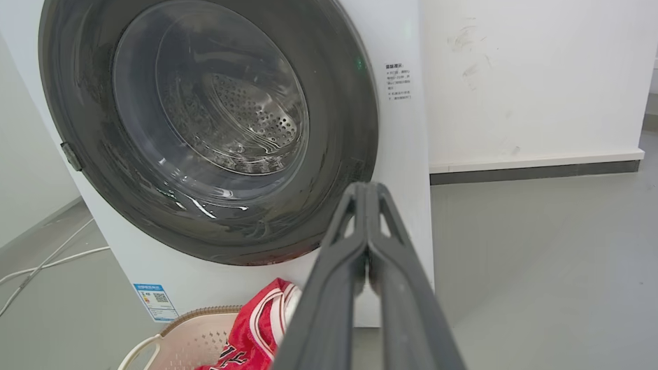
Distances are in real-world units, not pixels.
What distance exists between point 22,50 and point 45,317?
29.41 inches

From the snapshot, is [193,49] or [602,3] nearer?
[193,49]

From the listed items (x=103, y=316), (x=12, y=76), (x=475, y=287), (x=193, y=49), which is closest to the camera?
(x=193, y=49)

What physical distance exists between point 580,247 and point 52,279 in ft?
4.833

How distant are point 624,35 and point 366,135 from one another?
2.960 ft

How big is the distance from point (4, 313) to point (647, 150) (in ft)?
6.646

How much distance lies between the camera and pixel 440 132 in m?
1.062

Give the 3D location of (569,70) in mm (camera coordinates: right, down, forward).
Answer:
(671, -321, 891)

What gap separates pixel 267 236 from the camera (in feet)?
1.805

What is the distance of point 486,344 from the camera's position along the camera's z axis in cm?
62.6

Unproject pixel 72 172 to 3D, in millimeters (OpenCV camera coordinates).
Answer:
(-443, -22, 629)

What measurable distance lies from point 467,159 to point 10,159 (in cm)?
148.9

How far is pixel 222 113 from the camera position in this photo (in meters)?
0.560

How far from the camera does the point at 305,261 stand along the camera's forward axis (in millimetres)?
614

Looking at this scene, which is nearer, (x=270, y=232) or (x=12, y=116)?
(x=270, y=232)

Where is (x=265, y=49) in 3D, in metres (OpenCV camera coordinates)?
(-0.087, -0.186, 0.476)

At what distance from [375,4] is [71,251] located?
4.292ft

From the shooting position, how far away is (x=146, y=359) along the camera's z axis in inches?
29.51

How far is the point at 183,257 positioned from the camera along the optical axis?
67.2 centimetres

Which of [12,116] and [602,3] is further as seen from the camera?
[12,116]

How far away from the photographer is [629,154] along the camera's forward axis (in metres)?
0.963

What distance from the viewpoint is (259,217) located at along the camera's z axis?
0.550 meters

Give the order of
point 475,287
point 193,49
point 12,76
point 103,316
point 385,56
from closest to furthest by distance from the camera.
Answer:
point 385,56 → point 193,49 → point 475,287 → point 103,316 → point 12,76
